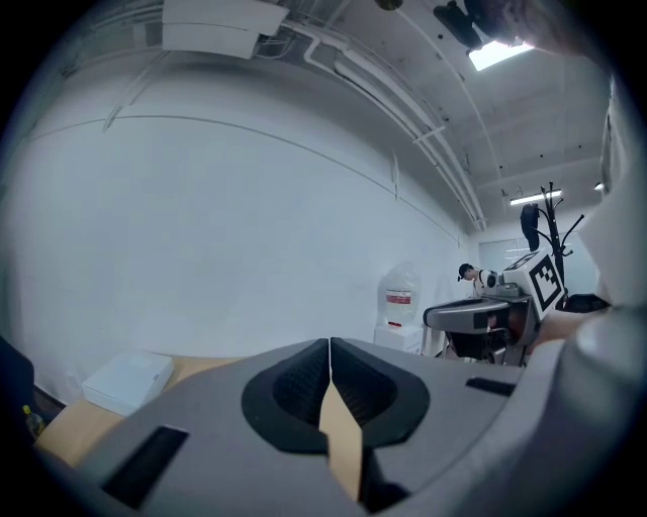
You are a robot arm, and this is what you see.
Give me the range from the camera to pixel (436, 254). Use cm. Just the number.
Answer: 197.9
What depth does the camera see pixel (361, 207) at? Use cm. Just the number.
Answer: 121.3
the depth at pixel (429, 208)? Use cm. Just the number.
Answer: 202.0
what is distance of pixel (212, 295) to the camera
Use cm. Just the number.
Answer: 64.5
What's the depth to pixel (210, 351)? Use cm. Just the number.
Answer: 59.7
Can you tell how far pixel (207, 357) is from the camera? Use cm. Just the number.
Answer: 57.5
What's the range from the camera to pixel (297, 261)? Use cm. Just the number.
Answer: 89.3
